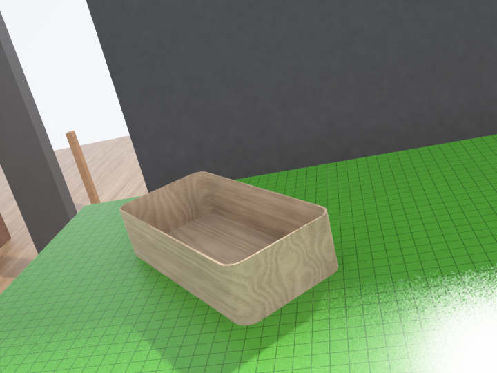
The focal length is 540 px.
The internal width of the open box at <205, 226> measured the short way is 11.3 cm.
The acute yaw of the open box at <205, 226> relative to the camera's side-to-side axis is 54 degrees.
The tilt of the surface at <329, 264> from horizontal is 90 degrees.
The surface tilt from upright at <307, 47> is 0 degrees.
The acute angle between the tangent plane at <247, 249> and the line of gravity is 90 degrees.
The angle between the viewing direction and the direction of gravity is 69 degrees.
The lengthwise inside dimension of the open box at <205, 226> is 23.7 cm.
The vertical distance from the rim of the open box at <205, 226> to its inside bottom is 5.7 cm.
